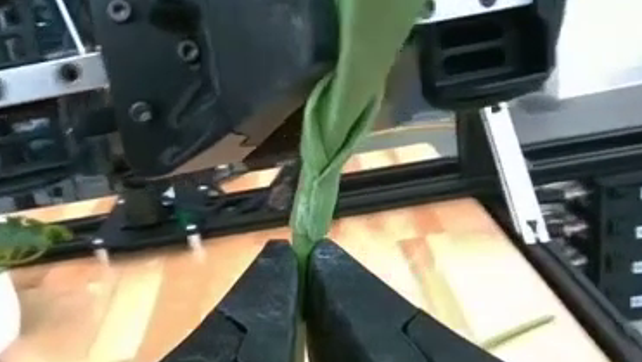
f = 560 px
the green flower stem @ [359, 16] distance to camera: 9.2 cm
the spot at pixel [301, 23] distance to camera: 9.3 cm
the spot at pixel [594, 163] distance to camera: 63.3 cm
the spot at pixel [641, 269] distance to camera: 65.7 cm
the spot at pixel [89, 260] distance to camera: 60.5 cm
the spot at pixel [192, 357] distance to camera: 6.2 cm
